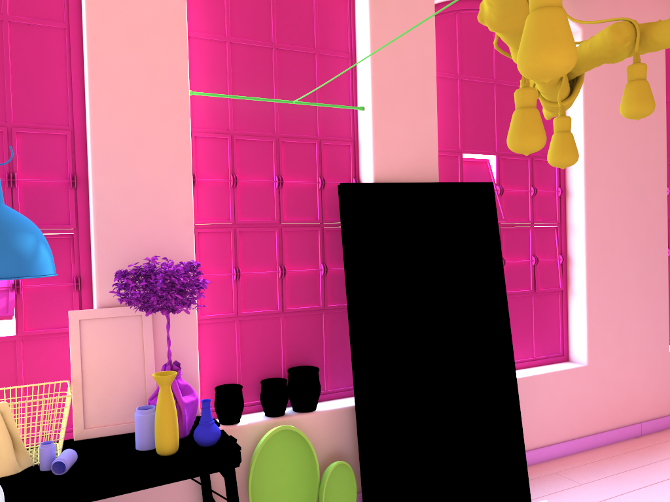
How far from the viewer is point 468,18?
4.57 m

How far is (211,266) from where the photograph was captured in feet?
12.0

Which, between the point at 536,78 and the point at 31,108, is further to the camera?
the point at 31,108

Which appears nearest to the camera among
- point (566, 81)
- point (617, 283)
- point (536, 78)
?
point (536, 78)

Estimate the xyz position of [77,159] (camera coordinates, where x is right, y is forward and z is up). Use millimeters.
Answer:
(-1462, 3295, 556)

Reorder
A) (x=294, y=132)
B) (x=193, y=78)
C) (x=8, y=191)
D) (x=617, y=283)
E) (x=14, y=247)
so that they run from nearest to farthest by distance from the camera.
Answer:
1. (x=14, y=247)
2. (x=8, y=191)
3. (x=193, y=78)
4. (x=294, y=132)
5. (x=617, y=283)

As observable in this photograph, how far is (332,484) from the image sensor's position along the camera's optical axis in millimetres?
3668

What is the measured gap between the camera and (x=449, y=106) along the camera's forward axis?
14.8 ft

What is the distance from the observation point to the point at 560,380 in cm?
475

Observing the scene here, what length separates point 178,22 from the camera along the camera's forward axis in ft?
11.0

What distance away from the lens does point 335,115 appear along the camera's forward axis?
4.05 metres

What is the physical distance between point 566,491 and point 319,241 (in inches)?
97.5

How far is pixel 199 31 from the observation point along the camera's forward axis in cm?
362

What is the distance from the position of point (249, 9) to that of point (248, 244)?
1.53 metres

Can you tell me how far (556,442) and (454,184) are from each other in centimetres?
235

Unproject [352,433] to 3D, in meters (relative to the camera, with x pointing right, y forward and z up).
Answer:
(0.12, 3.89, -1.18)

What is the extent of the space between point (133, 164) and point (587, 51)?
236cm

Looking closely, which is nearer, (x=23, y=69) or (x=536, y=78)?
(x=536, y=78)

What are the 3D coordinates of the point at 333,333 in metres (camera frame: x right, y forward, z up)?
(-0.01, 4.06, -0.53)

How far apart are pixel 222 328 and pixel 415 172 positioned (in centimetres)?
171

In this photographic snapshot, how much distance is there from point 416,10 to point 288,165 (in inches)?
56.9

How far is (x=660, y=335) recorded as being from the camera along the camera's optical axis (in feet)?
17.5
